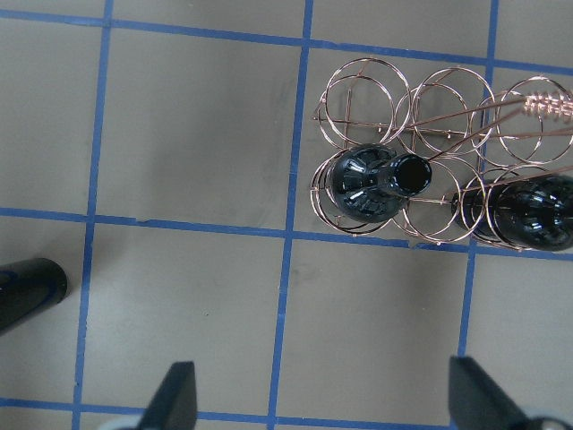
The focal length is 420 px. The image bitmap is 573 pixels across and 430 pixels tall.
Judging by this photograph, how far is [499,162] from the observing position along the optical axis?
0.54 metres

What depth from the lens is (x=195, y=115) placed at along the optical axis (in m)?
0.52

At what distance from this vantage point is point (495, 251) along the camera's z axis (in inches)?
21.26

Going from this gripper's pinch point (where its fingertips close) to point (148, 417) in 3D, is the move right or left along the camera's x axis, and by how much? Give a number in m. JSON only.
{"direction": "left", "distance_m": 0.049}

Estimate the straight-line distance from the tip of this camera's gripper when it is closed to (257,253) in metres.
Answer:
0.37

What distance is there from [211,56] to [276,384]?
16.54 inches

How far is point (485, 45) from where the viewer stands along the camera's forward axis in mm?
529

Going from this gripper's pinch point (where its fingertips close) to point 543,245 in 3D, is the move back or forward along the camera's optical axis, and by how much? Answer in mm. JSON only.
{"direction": "forward", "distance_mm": 222}

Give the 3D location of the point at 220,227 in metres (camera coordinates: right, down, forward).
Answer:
(-0.085, 0.015, 0.522)

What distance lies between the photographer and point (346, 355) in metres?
0.54

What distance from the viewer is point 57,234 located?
51.3cm

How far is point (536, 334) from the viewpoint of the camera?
547mm

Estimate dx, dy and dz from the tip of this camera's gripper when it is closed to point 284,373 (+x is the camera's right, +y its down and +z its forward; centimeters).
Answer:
(-1.7, 14.5, 37.3)

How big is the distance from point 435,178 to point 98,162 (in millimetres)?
421

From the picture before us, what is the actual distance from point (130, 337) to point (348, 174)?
352 mm

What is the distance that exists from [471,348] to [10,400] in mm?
592

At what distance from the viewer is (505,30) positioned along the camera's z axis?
52.9cm

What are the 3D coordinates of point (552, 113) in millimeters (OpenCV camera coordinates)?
(138, -53, 216)

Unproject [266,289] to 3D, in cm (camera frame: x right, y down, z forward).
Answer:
(-2.8, 9.5, 52.8)

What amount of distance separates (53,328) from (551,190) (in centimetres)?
57.1

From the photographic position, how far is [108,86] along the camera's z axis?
509 mm

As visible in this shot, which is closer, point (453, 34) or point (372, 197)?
point (372, 197)

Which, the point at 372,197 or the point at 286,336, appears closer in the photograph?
the point at 372,197

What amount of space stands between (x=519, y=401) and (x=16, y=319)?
2.000 feet
